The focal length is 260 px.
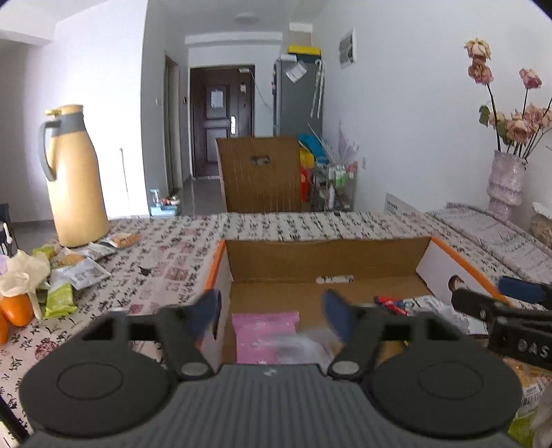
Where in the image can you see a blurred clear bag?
[311,343]

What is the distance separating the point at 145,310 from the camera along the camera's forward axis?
0.300 meters

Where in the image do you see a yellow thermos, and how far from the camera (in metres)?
(76, 179), 0.418 metres

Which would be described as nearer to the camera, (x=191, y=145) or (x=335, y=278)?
(x=335, y=278)

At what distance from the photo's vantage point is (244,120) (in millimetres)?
4352

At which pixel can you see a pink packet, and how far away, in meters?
(264,327), 0.256 meters

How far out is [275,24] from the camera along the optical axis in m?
3.100

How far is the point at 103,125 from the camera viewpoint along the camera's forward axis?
2.146 metres

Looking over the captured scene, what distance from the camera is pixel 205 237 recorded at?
1.688 ft

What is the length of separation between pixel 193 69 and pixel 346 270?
481.9 cm

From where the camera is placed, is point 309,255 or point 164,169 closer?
point 309,255

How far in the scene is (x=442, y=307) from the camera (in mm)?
249

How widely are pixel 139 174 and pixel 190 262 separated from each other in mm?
2446

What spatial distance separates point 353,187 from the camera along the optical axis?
6.827ft

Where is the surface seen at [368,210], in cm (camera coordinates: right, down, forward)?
(72.3, -15.1, 181.9)

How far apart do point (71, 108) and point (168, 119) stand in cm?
338.7

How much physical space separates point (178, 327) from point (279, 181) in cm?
112.7

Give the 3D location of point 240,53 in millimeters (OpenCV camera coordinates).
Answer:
(-542, -3141, 3784)

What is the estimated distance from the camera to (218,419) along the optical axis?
4.1 centimetres

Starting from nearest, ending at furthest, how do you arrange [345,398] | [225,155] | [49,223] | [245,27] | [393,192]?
1. [345,398]
2. [225,155]
3. [393,192]
4. [49,223]
5. [245,27]
